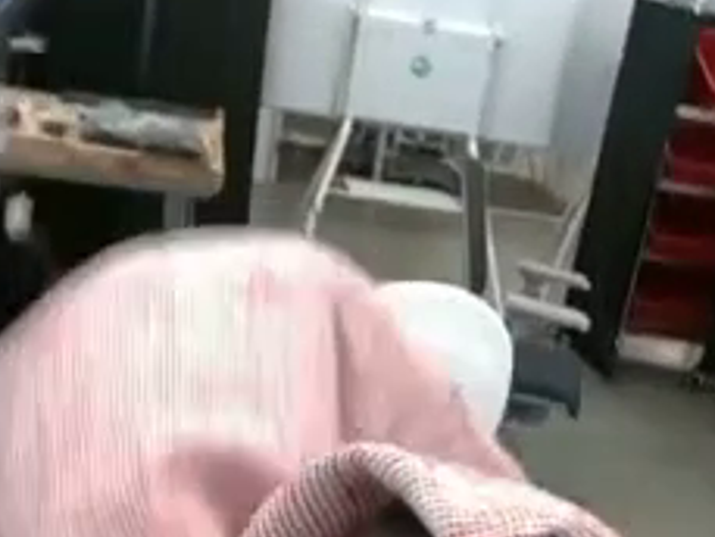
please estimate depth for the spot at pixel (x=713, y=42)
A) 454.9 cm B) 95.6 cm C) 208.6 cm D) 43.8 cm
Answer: A
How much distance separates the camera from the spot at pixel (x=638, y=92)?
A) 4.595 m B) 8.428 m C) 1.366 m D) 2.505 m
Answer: A
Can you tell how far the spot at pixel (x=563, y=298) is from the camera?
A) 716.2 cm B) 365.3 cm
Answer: B
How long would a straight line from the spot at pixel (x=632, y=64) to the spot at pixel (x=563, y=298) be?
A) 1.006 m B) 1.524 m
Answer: B
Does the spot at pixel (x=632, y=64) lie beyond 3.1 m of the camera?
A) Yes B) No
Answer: A
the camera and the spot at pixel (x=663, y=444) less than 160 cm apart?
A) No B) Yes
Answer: A
